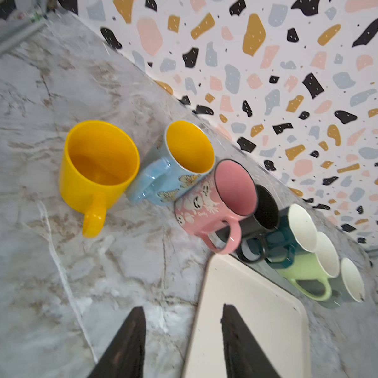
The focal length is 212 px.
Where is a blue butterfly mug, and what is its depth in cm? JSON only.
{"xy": [174, 170], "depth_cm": 27.9}
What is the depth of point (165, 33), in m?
0.430
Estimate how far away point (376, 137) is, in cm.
49.5
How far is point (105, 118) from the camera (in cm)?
37.7
